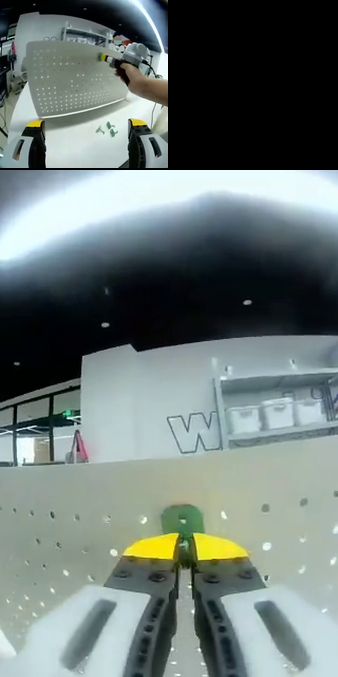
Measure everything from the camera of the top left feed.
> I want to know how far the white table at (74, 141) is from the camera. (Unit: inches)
Approx. 10.2 inches.
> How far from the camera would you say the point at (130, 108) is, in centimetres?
Approx. 49.1 centimetres.
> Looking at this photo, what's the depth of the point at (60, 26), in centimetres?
Approx. 206.5 centimetres.
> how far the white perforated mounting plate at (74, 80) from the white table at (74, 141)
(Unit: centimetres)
Approx. 27.4 centimetres.
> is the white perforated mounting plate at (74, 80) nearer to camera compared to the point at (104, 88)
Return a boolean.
True
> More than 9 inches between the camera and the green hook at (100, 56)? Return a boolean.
True
